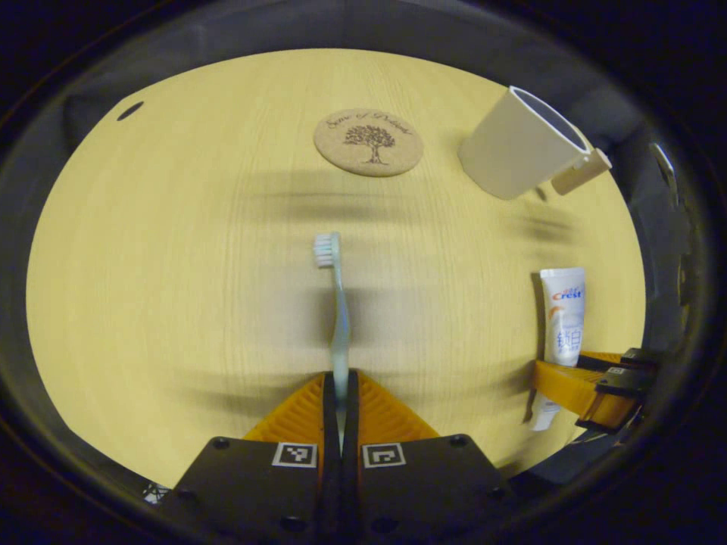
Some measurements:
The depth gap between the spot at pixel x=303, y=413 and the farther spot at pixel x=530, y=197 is 9 centimeters.
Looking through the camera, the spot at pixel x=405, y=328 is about 15 centimeters away.
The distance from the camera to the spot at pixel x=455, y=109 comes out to 19 centimeters.
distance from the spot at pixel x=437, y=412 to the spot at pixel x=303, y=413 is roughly 11 centimeters
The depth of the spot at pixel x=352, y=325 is 15 centimeters.
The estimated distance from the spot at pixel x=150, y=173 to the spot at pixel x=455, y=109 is 31 centimeters.
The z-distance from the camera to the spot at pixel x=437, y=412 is 15 centimeters.
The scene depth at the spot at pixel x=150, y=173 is 13 centimeters.
